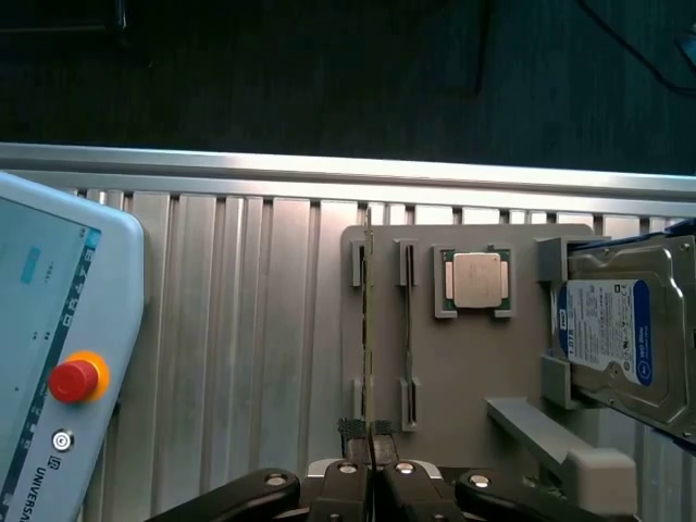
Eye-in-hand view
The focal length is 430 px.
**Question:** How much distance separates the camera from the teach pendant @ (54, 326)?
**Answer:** 32.0 centimetres.

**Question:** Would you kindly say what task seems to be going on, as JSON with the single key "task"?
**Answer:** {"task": "handling a thin, flat part with the gripper at a grey fixture for computer components"}

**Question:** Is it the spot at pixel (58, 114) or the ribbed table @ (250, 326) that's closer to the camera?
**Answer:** The ribbed table @ (250, 326).

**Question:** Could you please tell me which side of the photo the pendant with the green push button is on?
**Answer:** The left, but its button is red.

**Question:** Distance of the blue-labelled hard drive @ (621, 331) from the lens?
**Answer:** 25.4 centimetres.

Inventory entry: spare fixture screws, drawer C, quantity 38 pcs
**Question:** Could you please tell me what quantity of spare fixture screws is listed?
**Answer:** 38 pcs

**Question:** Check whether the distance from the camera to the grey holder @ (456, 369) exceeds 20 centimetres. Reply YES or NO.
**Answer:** YES.

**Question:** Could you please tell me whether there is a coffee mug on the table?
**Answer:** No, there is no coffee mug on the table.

